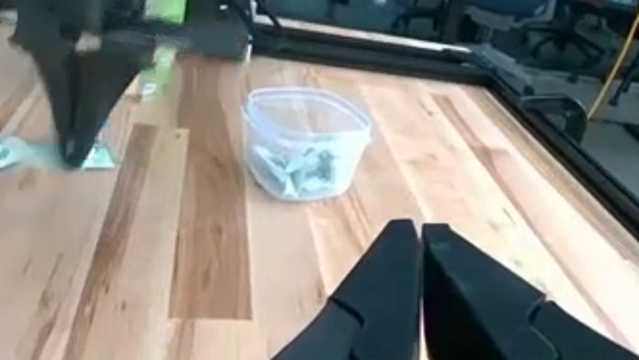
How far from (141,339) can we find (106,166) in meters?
0.178

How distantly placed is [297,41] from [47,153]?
0.385 metres

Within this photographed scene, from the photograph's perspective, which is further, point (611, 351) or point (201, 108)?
point (201, 108)

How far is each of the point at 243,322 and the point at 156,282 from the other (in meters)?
0.056

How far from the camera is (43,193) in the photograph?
410 millimetres

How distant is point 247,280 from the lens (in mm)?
369

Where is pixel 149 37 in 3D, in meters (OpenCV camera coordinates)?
(-0.099, -0.084, 0.367)

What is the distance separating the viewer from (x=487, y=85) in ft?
2.592

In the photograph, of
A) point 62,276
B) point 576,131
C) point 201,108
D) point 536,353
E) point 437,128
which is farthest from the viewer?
point 576,131

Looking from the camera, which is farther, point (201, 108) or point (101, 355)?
point (201, 108)

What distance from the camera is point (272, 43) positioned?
0.744 m

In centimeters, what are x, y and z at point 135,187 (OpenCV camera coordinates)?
(-12.4, 0.4, 43.5)

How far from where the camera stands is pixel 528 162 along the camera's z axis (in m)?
0.601

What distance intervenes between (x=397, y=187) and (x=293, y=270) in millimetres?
151

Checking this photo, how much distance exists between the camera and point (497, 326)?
6.8 cm

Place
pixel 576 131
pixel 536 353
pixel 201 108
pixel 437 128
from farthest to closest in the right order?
pixel 576 131, pixel 437 128, pixel 201 108, pixel 536 353

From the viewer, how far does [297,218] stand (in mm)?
439

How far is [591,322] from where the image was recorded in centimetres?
38.1

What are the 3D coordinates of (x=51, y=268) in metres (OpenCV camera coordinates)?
(-0.143, 0.047, 0.347)

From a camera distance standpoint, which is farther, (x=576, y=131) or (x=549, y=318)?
(x=576, y=131)

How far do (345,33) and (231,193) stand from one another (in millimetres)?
451

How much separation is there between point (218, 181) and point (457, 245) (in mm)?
381

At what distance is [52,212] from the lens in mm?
394
